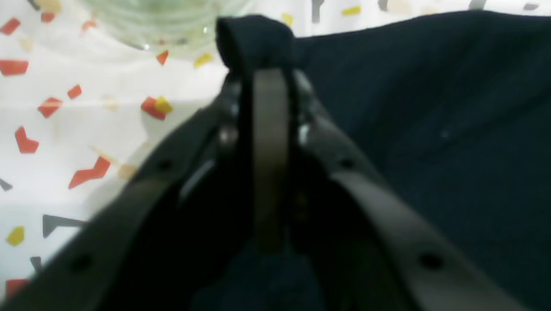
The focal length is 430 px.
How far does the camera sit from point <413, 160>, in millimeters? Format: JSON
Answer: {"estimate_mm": 200}
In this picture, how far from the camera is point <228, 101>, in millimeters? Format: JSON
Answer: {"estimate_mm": 105}
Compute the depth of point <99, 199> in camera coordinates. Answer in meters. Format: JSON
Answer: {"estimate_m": 0.198}
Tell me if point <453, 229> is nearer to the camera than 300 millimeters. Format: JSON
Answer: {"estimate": true}
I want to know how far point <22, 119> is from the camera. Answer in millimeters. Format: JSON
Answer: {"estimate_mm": 195}
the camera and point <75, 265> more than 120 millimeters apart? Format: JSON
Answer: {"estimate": false}
